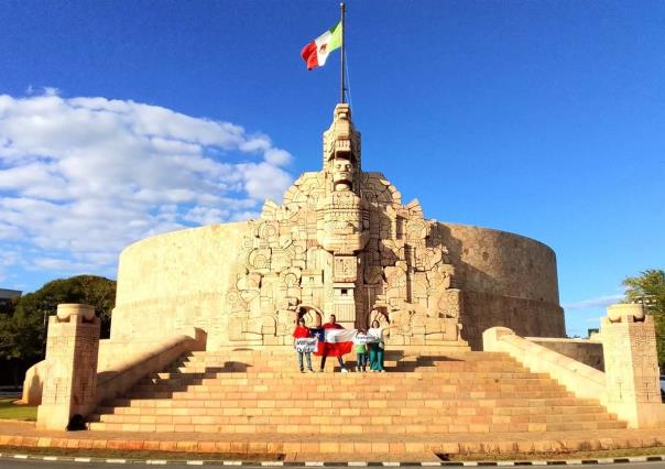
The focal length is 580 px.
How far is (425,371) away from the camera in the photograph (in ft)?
45.6

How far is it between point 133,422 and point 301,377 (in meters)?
3.75

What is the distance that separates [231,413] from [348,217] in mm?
8860

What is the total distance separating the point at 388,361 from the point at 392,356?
3.29ft

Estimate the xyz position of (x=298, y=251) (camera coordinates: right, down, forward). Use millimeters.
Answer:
(-1117, 568, 19141)

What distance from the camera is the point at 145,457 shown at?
8.20 m

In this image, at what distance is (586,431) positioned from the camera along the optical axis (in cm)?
1050

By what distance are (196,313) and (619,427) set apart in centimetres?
1621

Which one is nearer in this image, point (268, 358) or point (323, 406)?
point (323, 406)

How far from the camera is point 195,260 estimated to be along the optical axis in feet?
77.8

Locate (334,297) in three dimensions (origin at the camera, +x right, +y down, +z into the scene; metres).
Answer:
(0.05, 2.01, 18.25)

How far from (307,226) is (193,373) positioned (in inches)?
284

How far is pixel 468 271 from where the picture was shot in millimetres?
22656

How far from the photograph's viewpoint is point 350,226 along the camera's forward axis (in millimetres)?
18609

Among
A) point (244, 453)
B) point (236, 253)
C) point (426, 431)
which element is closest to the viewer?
point (244, 453)

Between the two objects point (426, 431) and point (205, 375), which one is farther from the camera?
point (205, 375)

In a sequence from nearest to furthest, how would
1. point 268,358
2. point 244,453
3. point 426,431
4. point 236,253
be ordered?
1. point 244,453
2. point 426,431
3. point 268,358
4. point 236,253

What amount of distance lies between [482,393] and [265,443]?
17.7 feet

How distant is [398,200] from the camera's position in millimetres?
20203

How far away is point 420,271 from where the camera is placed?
19.2m

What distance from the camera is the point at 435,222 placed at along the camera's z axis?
803 inches

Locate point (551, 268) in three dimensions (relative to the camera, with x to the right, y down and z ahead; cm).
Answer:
(1009, 155, 2656)

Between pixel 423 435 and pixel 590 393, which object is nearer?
pixel 423 435
